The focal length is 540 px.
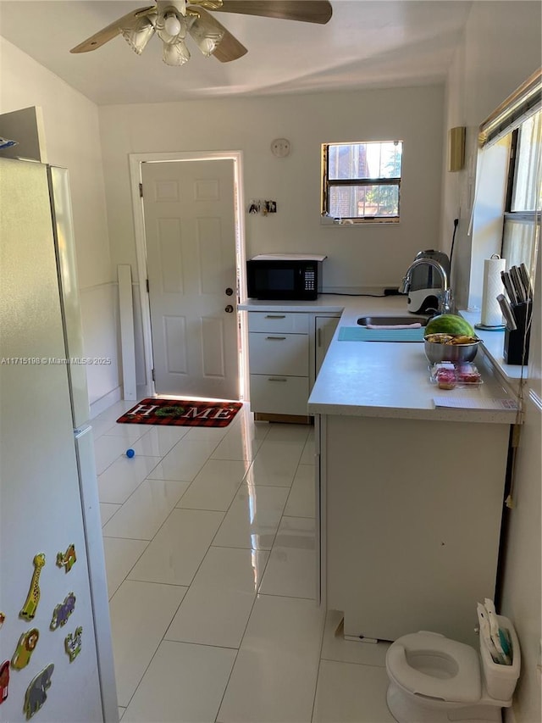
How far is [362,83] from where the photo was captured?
12.3ft

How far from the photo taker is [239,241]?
14.0 feet

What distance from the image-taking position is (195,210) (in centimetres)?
426

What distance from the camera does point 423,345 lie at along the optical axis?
2.53 m

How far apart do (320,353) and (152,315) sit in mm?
1611

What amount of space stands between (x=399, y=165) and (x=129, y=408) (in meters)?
2.82

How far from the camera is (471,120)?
2.72m

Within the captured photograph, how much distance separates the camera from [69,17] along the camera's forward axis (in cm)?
290

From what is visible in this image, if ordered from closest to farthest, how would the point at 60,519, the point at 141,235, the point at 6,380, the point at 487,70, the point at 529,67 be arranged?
1. the point at 6,380
2. the point at 60,519
3. the point at 529,67
4. the point at 487,70
5. the point at 141,235

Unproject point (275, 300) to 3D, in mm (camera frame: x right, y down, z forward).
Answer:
(34, -441, 3889)

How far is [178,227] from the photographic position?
4.31 m

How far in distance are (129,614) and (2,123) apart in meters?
1.72

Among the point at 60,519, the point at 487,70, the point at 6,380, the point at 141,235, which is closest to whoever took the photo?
the point at 6,380

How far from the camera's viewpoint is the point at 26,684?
3.63 ft

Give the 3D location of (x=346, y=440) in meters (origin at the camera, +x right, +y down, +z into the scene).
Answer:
(0.25, 0.26, 1.78)

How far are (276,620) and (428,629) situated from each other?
21.5 inches

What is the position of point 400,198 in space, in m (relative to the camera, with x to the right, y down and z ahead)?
(0.96, -1.20, 3.96)

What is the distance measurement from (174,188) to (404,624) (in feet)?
11.6

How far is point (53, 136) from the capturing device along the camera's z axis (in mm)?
3648

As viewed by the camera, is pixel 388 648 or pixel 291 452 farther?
pixel 291 452

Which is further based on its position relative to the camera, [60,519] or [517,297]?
[517,297]

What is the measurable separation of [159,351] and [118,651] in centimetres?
296

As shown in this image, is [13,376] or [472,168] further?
[472,168]
